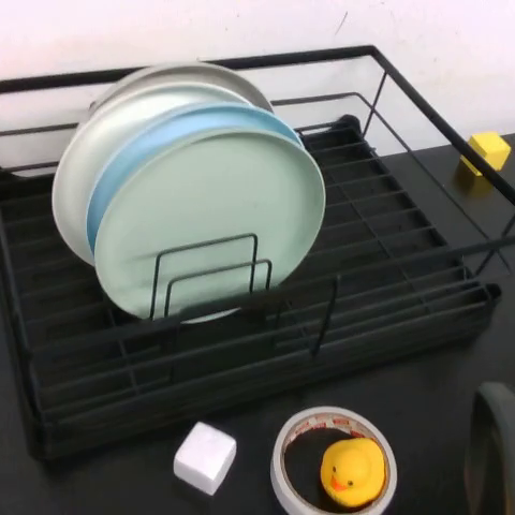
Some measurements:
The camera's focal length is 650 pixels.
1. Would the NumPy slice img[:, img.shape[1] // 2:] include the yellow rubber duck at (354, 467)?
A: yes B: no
A
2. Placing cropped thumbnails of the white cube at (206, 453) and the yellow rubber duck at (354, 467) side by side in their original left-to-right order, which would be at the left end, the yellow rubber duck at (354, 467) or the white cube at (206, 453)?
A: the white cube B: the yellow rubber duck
A
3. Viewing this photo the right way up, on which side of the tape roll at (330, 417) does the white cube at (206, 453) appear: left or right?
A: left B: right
A
